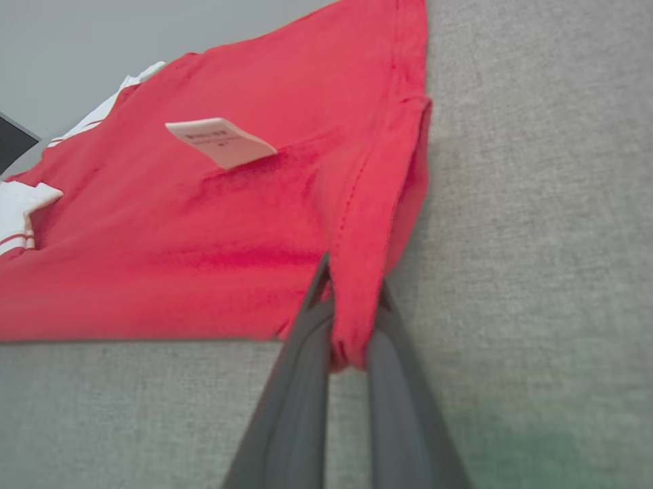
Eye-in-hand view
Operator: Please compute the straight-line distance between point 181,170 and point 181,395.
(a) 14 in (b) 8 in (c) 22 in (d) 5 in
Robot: d
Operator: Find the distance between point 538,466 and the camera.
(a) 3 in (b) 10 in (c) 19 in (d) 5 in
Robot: a
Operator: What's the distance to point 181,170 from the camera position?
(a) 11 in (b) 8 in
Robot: b
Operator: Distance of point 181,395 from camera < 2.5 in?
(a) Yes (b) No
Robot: b
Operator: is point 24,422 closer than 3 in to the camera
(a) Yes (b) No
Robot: b
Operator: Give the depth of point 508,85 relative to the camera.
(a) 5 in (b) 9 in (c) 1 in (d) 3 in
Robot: a
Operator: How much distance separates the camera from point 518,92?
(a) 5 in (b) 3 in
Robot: a
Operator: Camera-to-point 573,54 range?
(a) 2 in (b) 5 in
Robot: b
